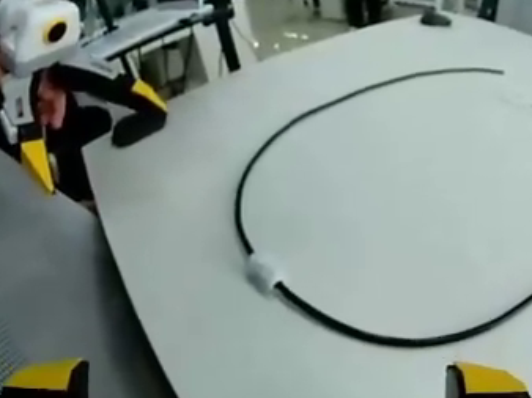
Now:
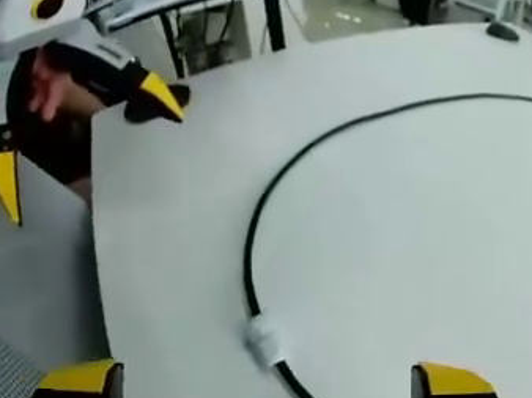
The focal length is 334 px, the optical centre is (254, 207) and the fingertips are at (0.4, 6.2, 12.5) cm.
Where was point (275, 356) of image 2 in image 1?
[272, 280]
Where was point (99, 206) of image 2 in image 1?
[106, 211]
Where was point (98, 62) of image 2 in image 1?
[94, 76]
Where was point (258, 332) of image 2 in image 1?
[255, 264]
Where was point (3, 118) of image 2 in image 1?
[30, 118]
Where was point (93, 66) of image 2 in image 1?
[90, 80]
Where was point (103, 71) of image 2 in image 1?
[98, 83]
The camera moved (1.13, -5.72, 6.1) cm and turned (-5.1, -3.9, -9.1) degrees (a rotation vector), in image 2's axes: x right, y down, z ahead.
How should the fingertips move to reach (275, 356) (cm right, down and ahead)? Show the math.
Same point in image 1: (272, 280)
Lens distortion: too large to triangulate
Estimated depth ~ 18.4 cm
Right of the camera ~ 1.2 cm
Down from the camera ~ 8.9 cm
Offset = (right, down, depth) - fingertips = (1.2, 8.9, 18.4) - (0.4, 6.2, 12.5) = (0.8, 2.7, 5.9) cm
Between the fingers? no
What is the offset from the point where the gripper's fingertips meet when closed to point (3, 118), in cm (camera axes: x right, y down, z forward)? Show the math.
Same point in image 1: (30, 118)
Lens distortion: too large to triangulate
Estimated depth ~ 16.5 cm
Right of the camera ~ -16.2 cm
Down from the camera ~ -5.7 cm
Offset = (right, down, depth) - fingertips = (-16.2, -5.7, 16.5) - (0.4, 6.2, 12.5) = (-16.6, -11.9, 4.0) cm
Between the fingers? no
